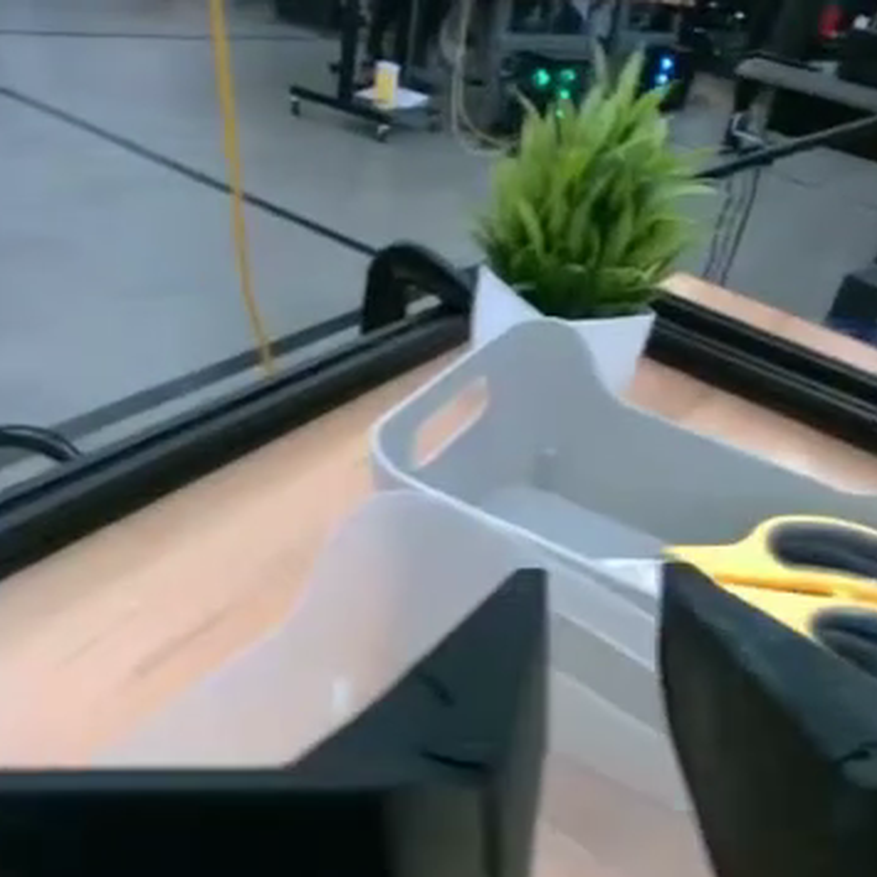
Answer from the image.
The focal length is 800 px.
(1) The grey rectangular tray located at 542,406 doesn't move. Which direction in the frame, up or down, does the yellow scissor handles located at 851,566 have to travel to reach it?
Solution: up
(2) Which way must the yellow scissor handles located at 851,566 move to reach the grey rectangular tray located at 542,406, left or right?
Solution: left
